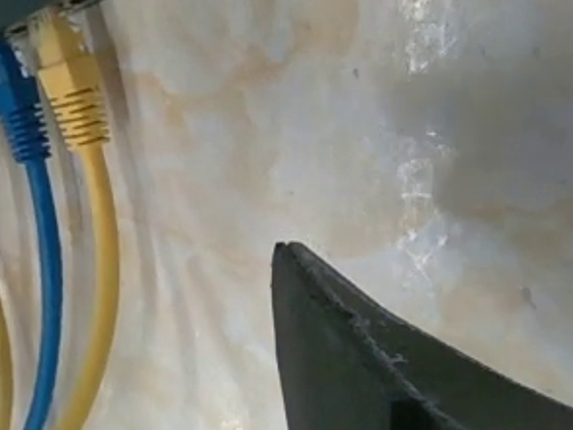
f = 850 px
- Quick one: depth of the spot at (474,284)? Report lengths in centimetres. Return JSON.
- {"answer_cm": 15.9}
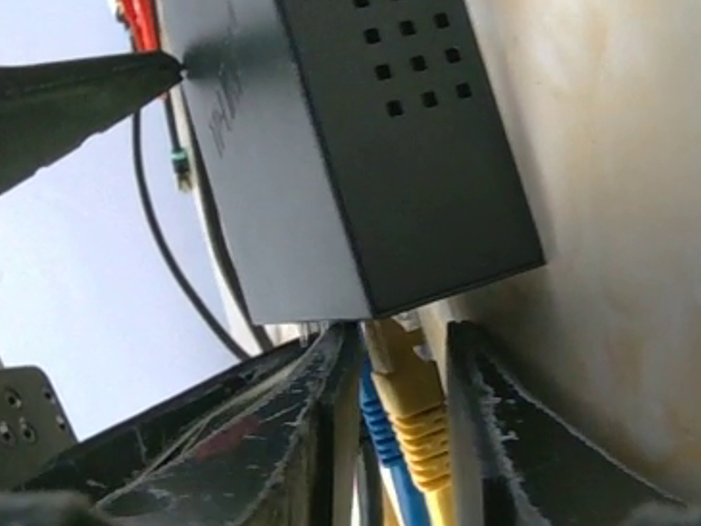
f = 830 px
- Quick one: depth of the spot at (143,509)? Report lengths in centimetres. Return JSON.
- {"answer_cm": 7.2}
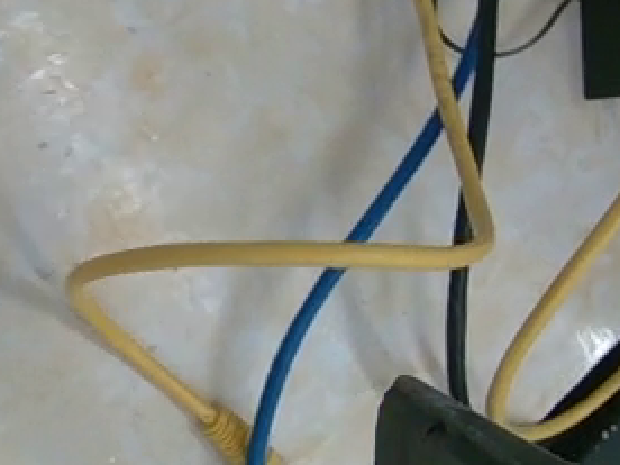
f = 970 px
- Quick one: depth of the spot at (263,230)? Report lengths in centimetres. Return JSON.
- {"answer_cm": 34.3}
